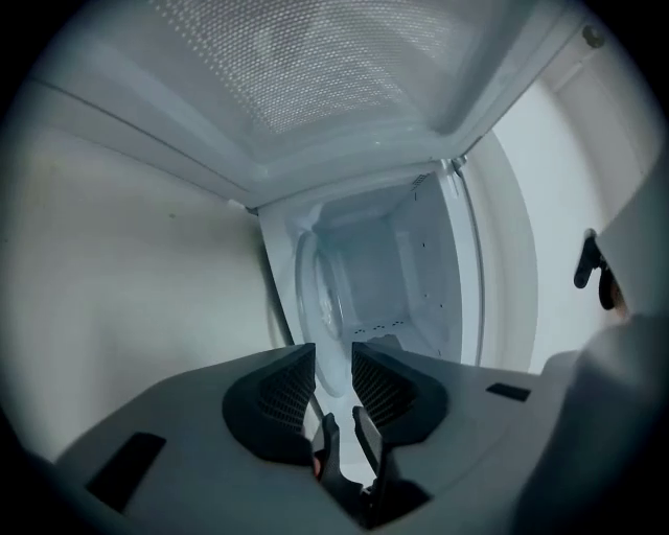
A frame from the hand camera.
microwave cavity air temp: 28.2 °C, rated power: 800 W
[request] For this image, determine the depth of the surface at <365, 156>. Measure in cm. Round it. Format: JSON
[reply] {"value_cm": 12}
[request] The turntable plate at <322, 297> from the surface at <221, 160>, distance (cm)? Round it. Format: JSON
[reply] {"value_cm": 24}
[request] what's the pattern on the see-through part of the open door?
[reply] grid of small dots
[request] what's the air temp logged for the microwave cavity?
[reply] 28.2 °C
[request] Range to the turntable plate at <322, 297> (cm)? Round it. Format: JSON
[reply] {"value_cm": 27}
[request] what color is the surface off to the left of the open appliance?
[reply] plain off-white
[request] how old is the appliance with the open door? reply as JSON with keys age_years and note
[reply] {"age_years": null, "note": "can't tell age from a photo"}
